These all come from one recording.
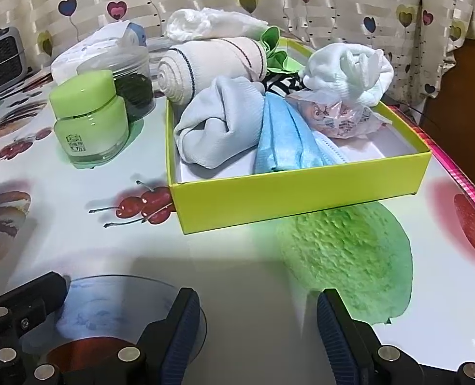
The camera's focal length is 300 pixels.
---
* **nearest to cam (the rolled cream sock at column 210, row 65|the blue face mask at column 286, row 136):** the blue face mask
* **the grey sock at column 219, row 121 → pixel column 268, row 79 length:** 101 mm
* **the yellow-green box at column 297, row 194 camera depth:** 148 mm
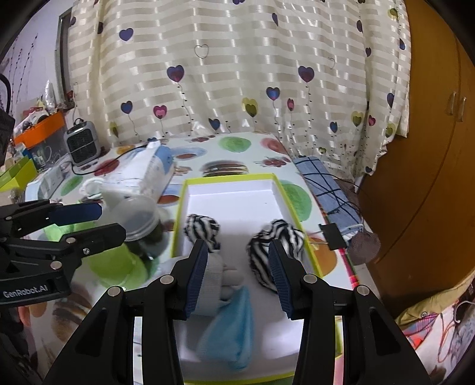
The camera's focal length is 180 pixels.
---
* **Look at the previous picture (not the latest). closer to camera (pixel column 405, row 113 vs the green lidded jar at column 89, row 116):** the green lidded jar at column 89, row 116
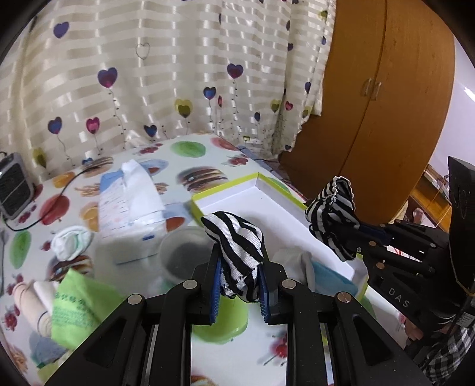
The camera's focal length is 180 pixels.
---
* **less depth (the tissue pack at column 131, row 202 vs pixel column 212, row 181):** the tissue pack at column 131, row 202
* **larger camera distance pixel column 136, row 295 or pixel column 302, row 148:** pixel column 302, row 148
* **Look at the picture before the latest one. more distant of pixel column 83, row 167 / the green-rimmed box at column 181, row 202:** pixel column 83, row 167
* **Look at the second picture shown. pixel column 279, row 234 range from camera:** 196 mm
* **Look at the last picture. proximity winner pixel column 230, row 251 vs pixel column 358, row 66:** pixel column 230, row 251
